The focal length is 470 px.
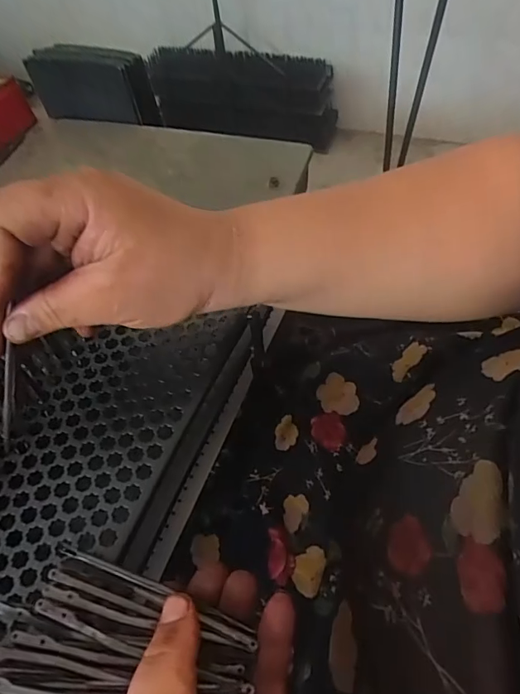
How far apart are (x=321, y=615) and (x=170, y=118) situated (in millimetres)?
1457

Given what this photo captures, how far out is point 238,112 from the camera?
4.475 ft

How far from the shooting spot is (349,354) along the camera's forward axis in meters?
0.404

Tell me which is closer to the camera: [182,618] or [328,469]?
[182,618]

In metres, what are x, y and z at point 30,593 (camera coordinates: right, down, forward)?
(-0.108, 0.116, 0.219)

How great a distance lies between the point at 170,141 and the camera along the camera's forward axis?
0.567 meters

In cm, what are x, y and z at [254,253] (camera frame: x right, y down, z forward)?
(-0.3, -4.8, 24.0)

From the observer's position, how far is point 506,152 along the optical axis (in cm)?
26.9

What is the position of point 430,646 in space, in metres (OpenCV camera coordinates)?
(0.078, 0.137, 0.214)

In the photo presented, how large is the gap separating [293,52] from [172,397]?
4.408 ft

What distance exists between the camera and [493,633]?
19.8 centimetres

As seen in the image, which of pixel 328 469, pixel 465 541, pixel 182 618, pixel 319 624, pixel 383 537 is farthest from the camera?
pixel 328 469

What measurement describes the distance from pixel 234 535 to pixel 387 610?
138 mm

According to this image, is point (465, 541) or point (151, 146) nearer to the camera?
point (465, 541)

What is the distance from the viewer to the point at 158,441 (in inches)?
10.12

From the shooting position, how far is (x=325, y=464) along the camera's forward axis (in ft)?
1.189

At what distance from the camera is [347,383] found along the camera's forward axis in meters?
0.384

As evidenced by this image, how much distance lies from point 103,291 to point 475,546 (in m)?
0.203

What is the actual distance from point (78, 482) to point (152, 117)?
0.504 m

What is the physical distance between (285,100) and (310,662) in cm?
137.4

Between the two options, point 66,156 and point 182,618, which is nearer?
point 182,618

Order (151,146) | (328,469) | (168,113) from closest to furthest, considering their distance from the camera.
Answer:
(328,469), (151,146), (168,113)

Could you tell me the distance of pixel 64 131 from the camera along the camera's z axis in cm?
61.5
